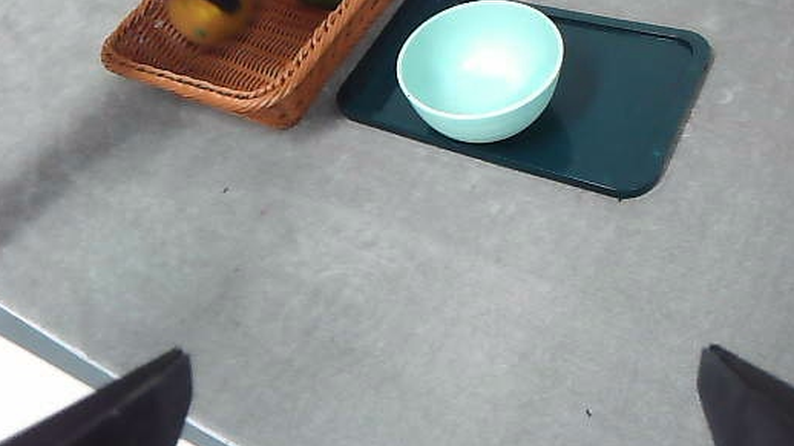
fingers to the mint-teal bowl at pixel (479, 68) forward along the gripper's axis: 44.1 centimeters
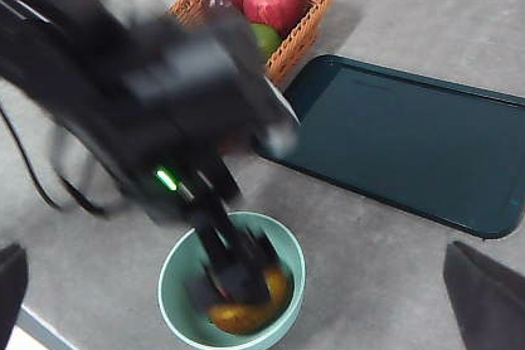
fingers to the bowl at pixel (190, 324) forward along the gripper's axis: 26.4 centimeters
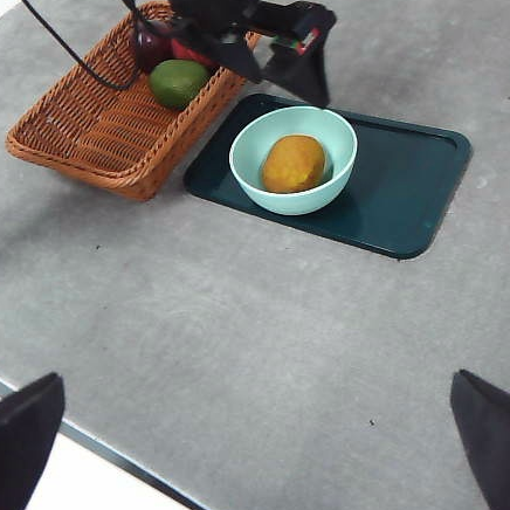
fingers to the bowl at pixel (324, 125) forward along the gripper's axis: 42.7 centimeters
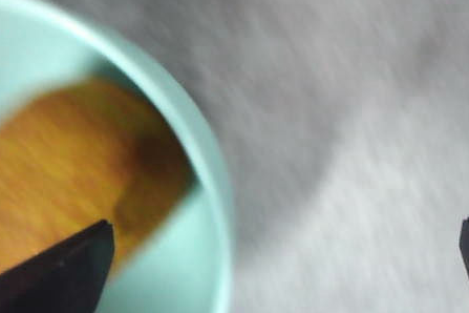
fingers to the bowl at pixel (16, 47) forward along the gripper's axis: 3.0 centimeters
